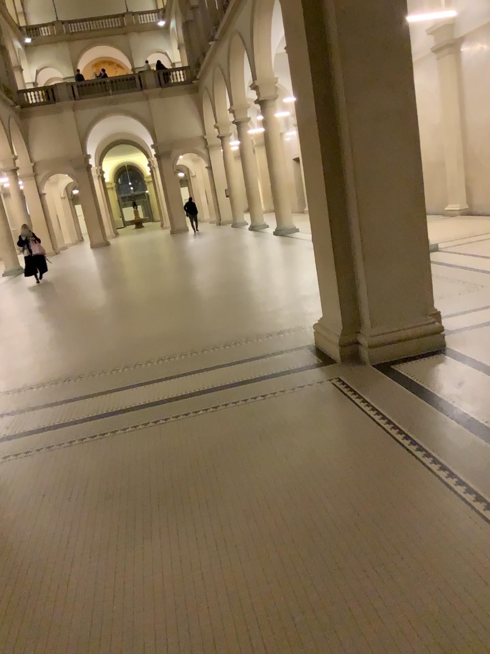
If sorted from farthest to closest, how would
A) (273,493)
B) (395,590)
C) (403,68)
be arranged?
(403,68) > (273,493) > (395,590)

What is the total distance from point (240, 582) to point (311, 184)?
3.27 metres

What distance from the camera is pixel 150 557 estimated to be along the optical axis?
257 cm

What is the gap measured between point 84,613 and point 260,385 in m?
2.53

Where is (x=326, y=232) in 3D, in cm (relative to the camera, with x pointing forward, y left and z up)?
(468, -72, 75)

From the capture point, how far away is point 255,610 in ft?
7.00

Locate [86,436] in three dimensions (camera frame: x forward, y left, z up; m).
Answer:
(4.12, 1.20, -0.89)

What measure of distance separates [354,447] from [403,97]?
2857mm

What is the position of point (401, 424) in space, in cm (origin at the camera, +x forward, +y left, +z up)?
(345, -100, -66)

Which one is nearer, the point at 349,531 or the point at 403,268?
the point at 349,531

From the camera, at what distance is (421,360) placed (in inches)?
177

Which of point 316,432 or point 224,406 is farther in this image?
point 224,406

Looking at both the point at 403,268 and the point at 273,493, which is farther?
the point at 403,268

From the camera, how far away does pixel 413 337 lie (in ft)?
15.4

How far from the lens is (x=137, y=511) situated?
9.80 ft

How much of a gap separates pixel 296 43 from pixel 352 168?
1113 millimetres

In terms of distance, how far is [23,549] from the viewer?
2814 mm

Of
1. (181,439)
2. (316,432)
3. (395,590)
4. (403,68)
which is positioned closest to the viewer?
(395,590)

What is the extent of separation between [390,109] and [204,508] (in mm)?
3325

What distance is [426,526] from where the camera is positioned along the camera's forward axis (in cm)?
244

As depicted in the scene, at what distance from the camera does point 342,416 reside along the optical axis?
373 cm

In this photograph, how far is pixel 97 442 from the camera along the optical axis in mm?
4008

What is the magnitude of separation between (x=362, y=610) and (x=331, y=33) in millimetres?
3879
